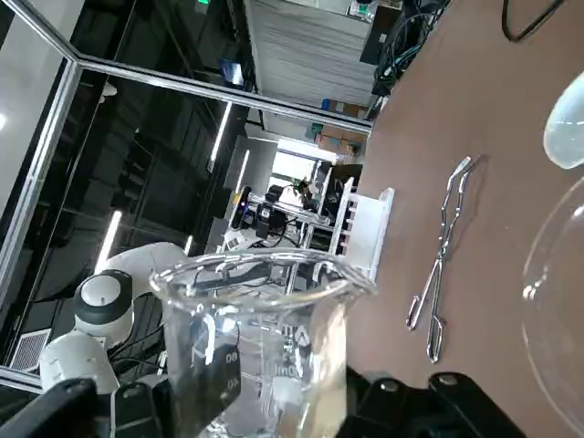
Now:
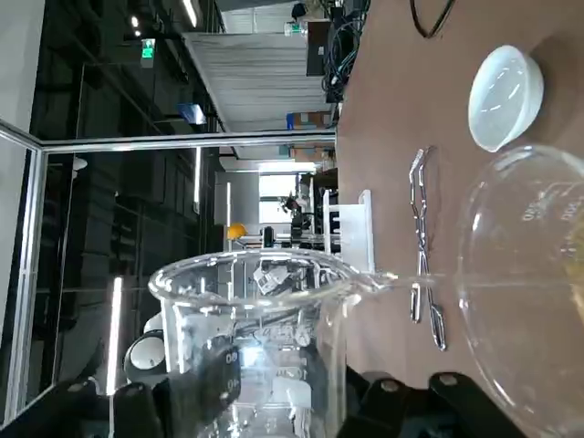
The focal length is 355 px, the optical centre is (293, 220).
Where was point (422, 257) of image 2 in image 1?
[438, 266]
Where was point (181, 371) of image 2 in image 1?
moved
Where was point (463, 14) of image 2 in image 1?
[568, 19]
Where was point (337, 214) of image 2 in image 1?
[353, 205]
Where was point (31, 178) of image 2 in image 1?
[60, 89]
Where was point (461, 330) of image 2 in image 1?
[460, 347]
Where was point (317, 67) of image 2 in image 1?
[372, 56]
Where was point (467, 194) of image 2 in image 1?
[511, 211]
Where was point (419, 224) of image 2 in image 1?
[444, 232]
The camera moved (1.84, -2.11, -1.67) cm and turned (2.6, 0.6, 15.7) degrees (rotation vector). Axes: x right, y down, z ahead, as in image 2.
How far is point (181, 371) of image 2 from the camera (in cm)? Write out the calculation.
In image 1: it moved, so can't triangulate
Depth by eye ≈ 10.3 cm
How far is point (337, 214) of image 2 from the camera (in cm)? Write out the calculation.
In image 1: (353, 205)
Lens distortion: small
Corrected for the turn = (353, 205) rotated by (-2.6, -0.6, -15.7) degrees = (345, 206)
Disparity in x = 345 − 337 = 8 px, too small to triangulate
Depth by eye ≈ 78.8 cm
